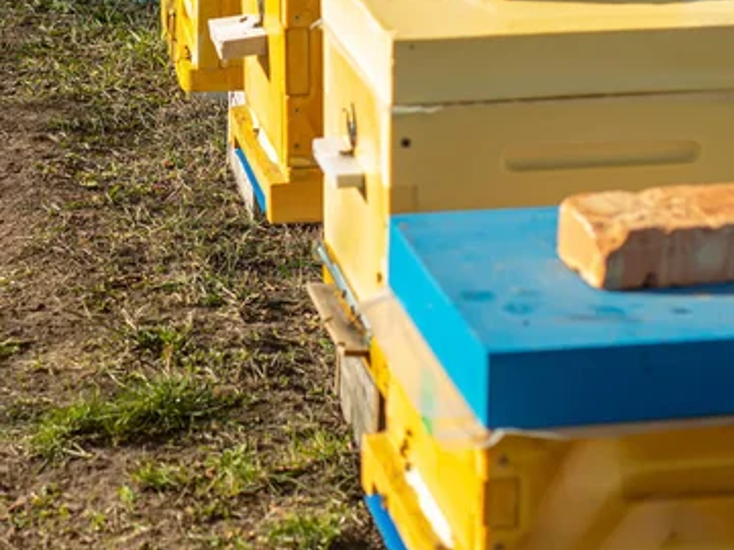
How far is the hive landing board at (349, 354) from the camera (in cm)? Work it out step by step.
Edges: (314, 281), (360, 447)
Real size: about 31.9 cm
Size in pixels = sqrt((360 - 314)^2 + (447 - 281)^2) = 172 px
Focal length: about 1920 px
Distance from the camera = focal length * real size / size in pixels = 1920 * 31.9 / 172 = 356.1 cm
